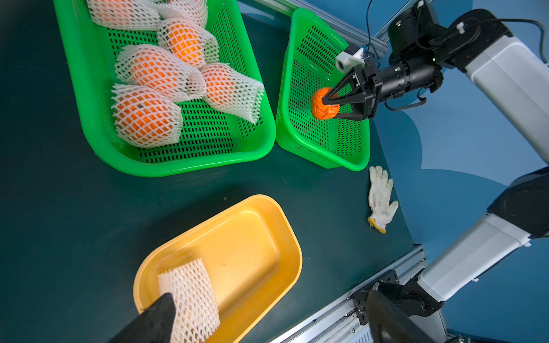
Question: How far must the arm move sideways so the gripper is aligned with the yellow tray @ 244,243? Reply in plain English.
Answer: Best guess: 50 mm left.

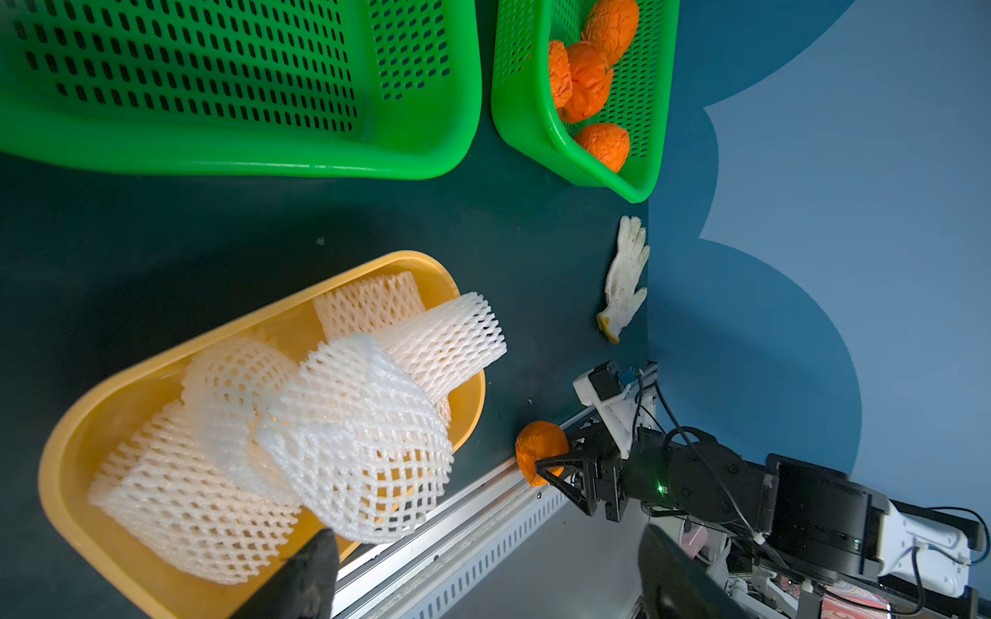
Question: How far must the arm move sideways so the gripper is aligned with the orange @ 604,138? Reply in plain English.
Answer: Best guess: 141 mm right.

